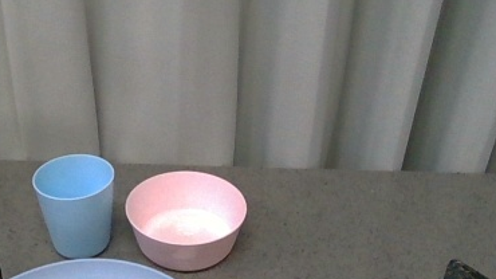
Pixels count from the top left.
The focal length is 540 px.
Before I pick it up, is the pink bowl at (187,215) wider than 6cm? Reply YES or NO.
YES
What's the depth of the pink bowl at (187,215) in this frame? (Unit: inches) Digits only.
23.1
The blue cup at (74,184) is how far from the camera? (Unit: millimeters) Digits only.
550
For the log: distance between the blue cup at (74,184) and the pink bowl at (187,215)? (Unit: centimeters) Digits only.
12.7
